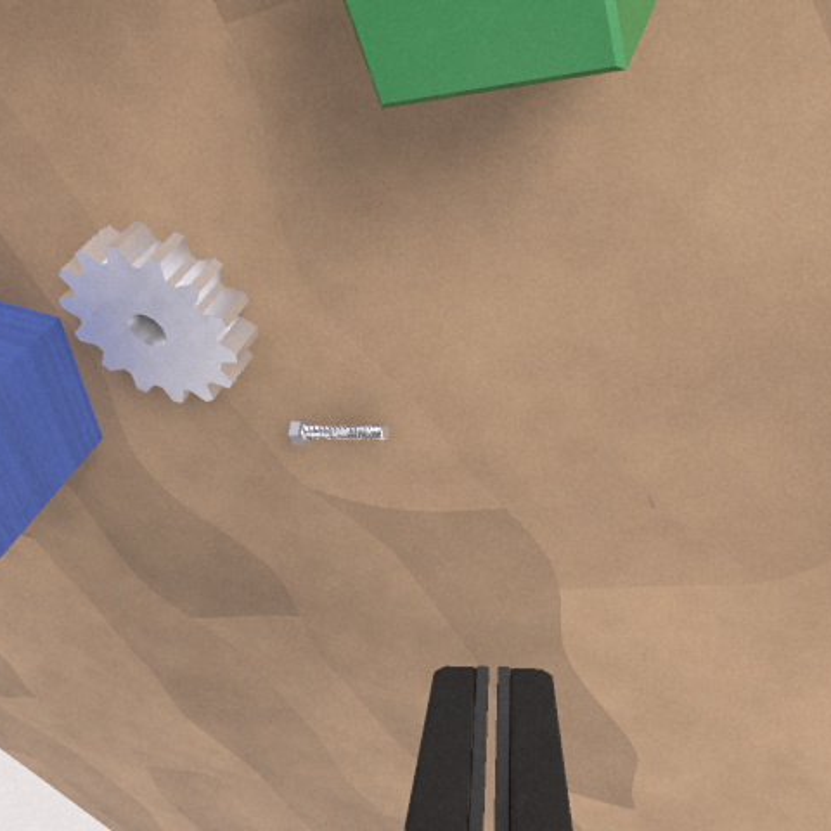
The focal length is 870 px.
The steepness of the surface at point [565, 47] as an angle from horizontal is 0°.
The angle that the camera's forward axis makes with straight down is 49°.
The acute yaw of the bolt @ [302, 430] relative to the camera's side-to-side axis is 19°.
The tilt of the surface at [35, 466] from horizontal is 90°.
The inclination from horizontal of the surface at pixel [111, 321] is 0°.
